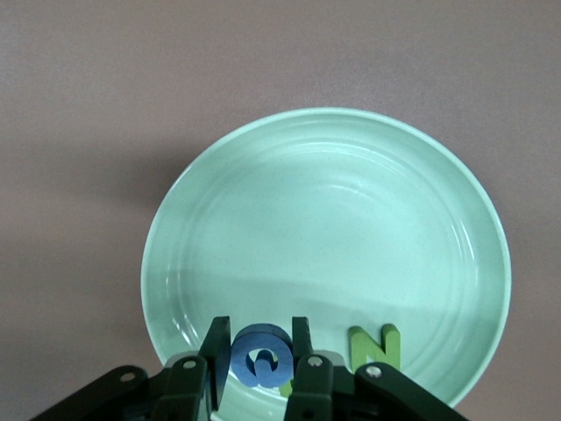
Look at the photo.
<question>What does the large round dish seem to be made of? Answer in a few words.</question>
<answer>Smooth, shiny plastic, it seems</answer>
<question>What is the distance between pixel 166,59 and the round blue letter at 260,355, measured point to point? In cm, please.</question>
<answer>16.2 centimetres.</answer>
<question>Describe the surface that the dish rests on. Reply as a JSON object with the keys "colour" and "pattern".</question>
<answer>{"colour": "greyish brown", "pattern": "plain"}</answer>
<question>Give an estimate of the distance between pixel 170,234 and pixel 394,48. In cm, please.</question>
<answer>15.8 centimetres.</answer>
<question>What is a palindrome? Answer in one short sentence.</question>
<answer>A palindrome is a word or phrase that reads the same forwards and backwards.</answer>
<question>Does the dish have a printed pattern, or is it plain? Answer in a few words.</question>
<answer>Plain, with no printed pattern</answer>
